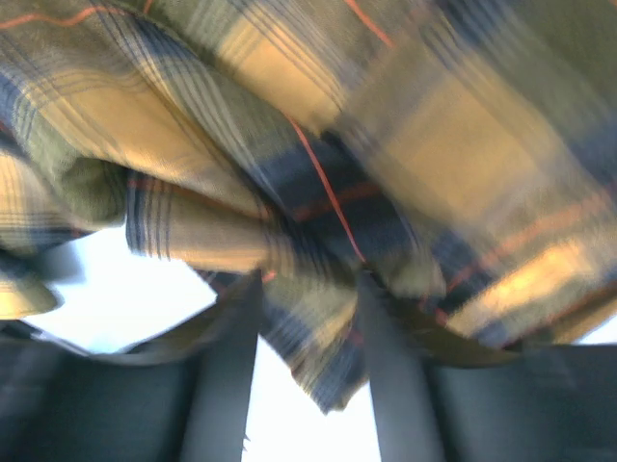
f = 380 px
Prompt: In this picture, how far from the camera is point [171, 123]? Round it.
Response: Approximately 17 cm.

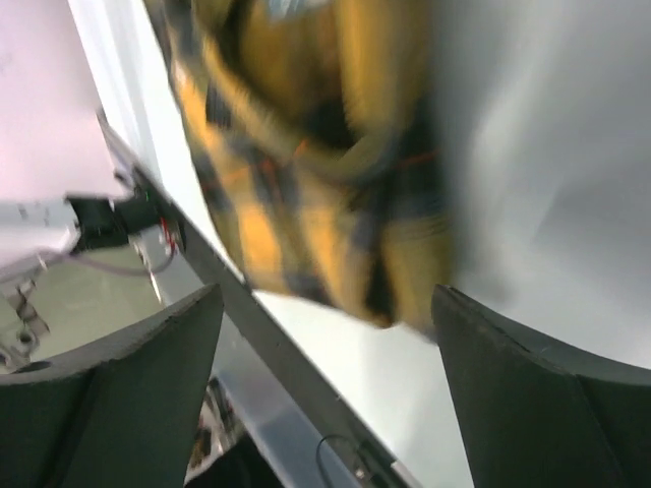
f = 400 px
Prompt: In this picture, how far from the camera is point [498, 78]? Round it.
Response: Approximately 15 cm.

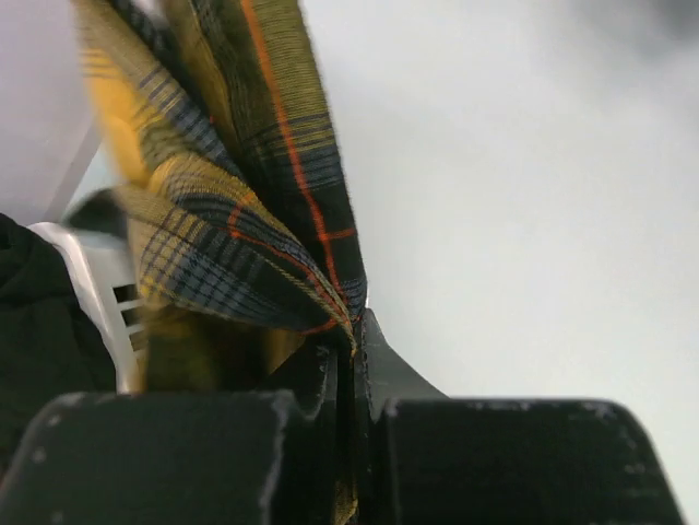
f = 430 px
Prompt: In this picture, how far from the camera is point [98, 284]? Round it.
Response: Approximately 31 cm.

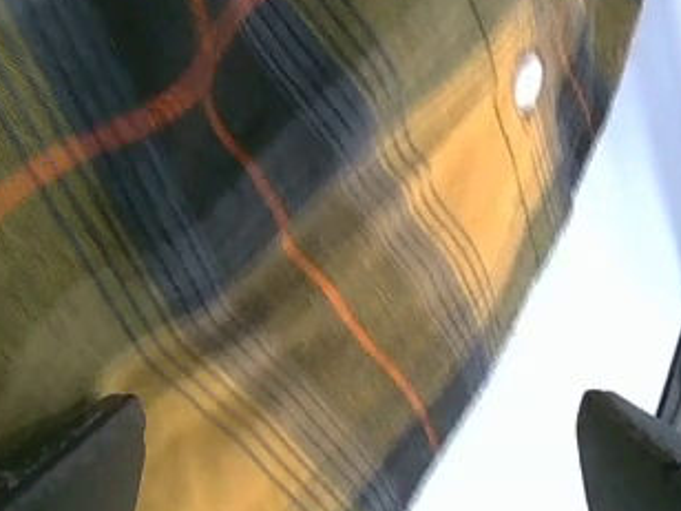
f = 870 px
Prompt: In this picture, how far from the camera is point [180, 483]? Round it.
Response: Approximately 15 cm.

